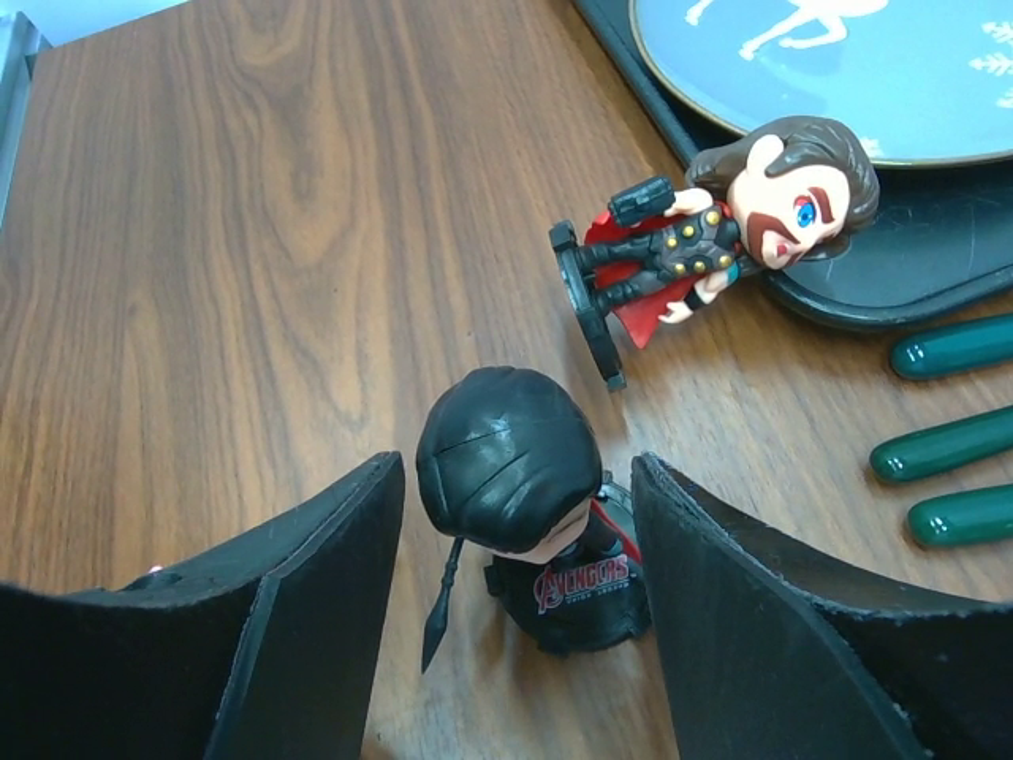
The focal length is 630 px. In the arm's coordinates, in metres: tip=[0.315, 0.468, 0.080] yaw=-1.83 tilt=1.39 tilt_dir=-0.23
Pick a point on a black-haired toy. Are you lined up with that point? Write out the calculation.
Black-haired toy: pixel (523, 493)
Where the gripper would land if it went straight down: (513, 464)
Offset right in the picture ≈ 0.008 m
Offset up in the picture ≈ -0.017 m
Picture right, in the arm's axes = (cos(yaw), sin(yaw)) = (cos(-1.83), sin(-1.83)) = (-0.256, -0.967)
Picture up, in the arm's axes = (-sin(yaw), cos(yaw)) = (0.967, -0.256)
Move = offset right · picture right + offset up · picture up = 0.008 · (-0.256, -0.967) + (-0.017) · (0.967, -0.256) = (-0.018, -0.003) m
New position = tip + move = (0.315, 0.468) + (-0.018, -0.003) = (0.297, 0.465) m
Distance to move = √((-0.018)² + (-0.003)²) = 0.018 m
Lined up (within 0.02 m)? 0.018 < 0.02, so yes
